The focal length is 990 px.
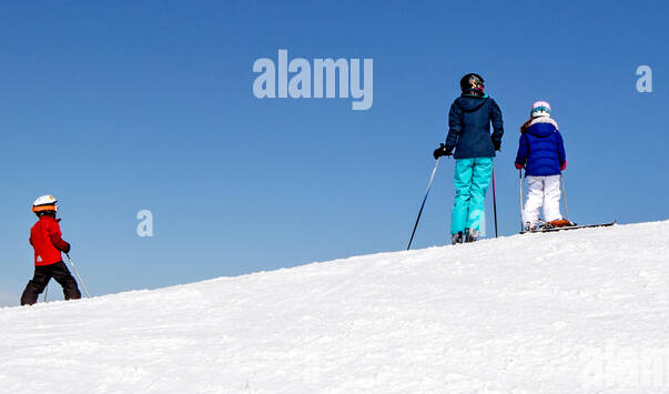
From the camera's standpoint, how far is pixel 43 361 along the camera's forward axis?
784 centimetres

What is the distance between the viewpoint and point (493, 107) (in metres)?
14.0

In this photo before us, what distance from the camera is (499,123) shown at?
45.6 feet

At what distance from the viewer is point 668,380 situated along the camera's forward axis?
6392mm

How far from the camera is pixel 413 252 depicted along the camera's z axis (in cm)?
1278

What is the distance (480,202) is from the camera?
13.9 m

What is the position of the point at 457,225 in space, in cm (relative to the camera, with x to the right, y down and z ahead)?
(173, 39, 1394)

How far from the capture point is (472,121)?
45.6 ft

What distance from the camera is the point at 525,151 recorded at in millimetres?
14215

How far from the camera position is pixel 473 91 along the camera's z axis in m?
14.1
